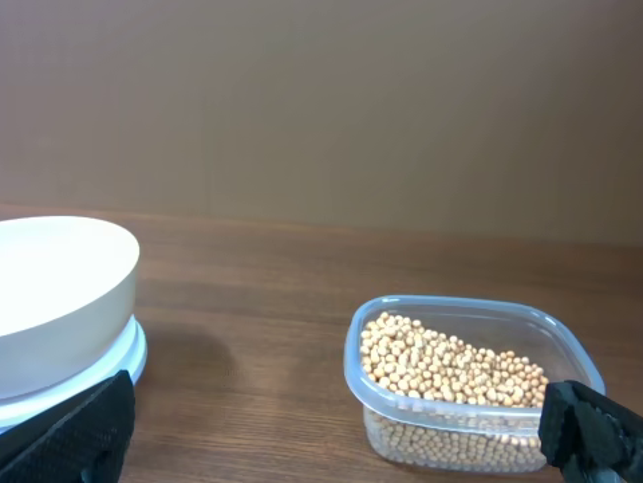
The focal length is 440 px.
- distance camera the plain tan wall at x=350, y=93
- 55.5 centimetres.
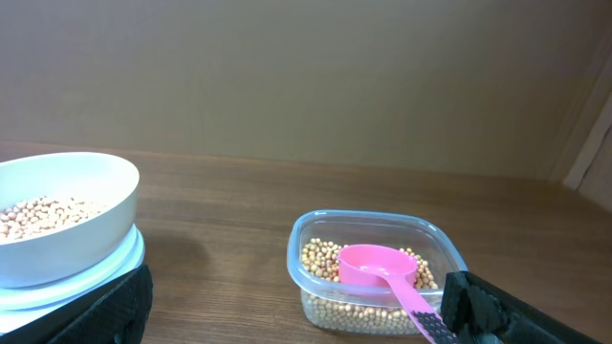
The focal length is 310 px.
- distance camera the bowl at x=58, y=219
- 32.1 centimetres.
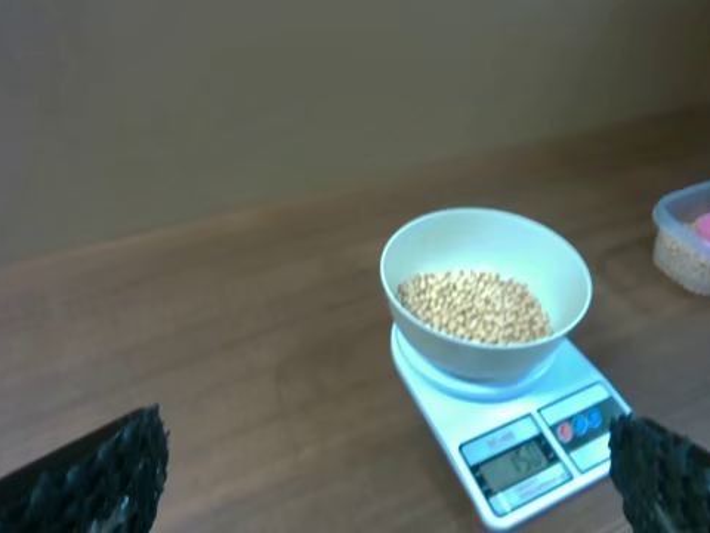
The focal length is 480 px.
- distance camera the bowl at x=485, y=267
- 45.6 centimetres.
